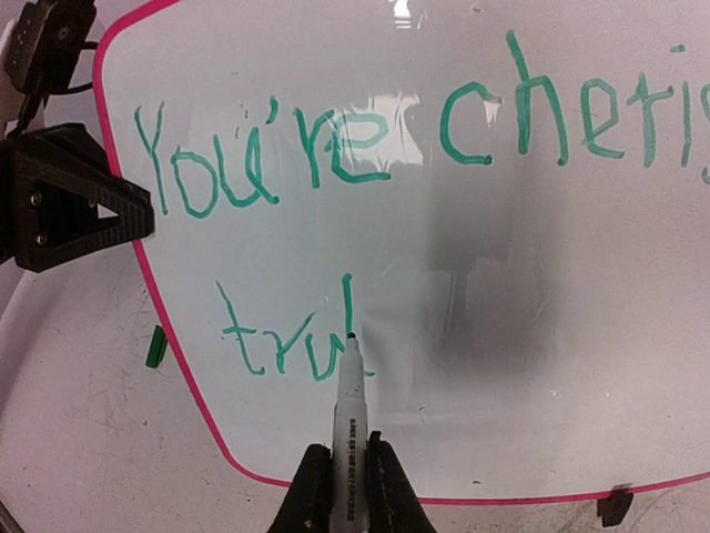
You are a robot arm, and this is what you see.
Between point column 160, row 242 and point column 356, row 493, the nearer to the camera turns out to be point column 356, row 493.
Measured from the camera, point column 566, row 506 is 0.188 m away.
Straight-line distance, point column 369, row 71 to point column 419, row 138: 0.027 m.
